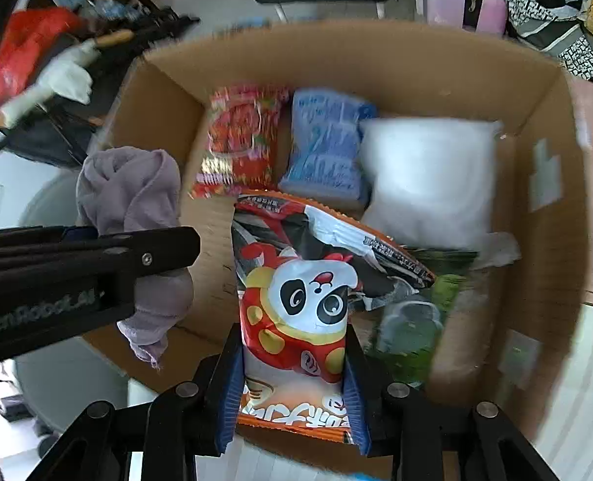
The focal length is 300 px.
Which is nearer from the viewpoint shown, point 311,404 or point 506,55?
point 311,404

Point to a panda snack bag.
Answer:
[299,314]

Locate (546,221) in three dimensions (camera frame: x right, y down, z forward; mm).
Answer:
(163, -15, 147)

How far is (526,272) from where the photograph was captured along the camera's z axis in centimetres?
16.5

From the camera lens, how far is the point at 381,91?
22.2 centimetres

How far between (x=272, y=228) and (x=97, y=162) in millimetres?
102

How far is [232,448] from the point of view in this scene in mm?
264

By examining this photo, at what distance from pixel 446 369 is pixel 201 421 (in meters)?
0.210

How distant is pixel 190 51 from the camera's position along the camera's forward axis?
211 millimetres

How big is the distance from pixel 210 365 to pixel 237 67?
0.238m

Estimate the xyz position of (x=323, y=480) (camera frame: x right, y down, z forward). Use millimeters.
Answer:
(29, 238, 230)

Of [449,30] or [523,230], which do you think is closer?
[449,30]

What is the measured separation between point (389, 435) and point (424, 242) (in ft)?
0.443

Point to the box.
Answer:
(534, 84)

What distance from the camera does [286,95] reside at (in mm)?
256

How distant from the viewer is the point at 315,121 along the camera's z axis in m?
0.234

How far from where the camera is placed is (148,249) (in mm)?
113

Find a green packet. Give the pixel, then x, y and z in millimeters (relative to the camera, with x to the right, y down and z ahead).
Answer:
[421, 324], at (75, 49, 164)

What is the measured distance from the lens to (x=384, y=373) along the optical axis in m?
0.087
